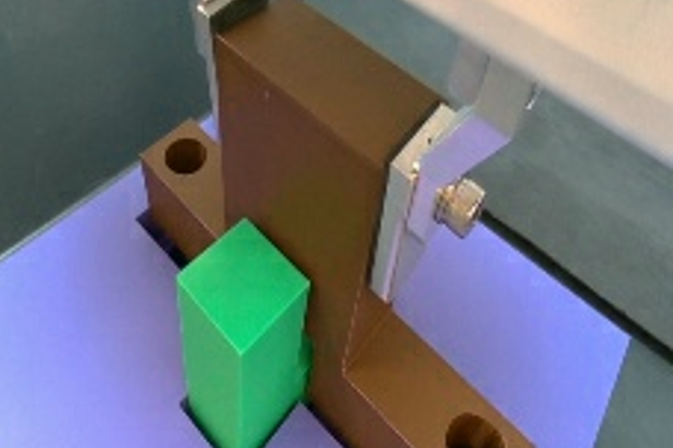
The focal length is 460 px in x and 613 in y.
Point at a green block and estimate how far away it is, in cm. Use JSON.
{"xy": [246, 355], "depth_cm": 13.2}
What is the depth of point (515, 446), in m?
0.15
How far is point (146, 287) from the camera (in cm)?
20.7
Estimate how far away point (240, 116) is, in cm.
13.5
